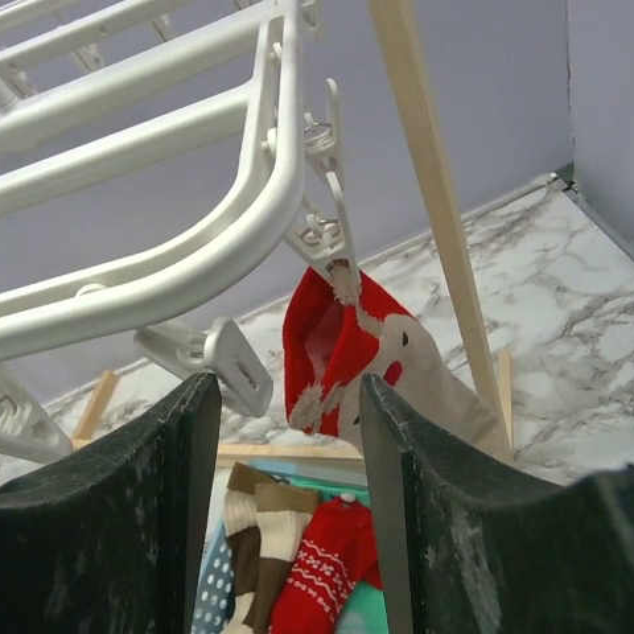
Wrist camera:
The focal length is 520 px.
How far away is the small clip at (x=184, y=350) from the hand's fingertips?
(A) 20 millimeters
(B) 34 millimeters
(C) 57 millimeters
B
How far away is the wooden post at (x=395, y=20) from the hand's fingertips?
(A) 142 millimeters
(B) 211 millimeters
(C) 313 millimeters
A
How far away is the red sock at (x=336, y=555) from the hand's fingertips?
(A) 374 millimeters
(B) 215 millimeters
A
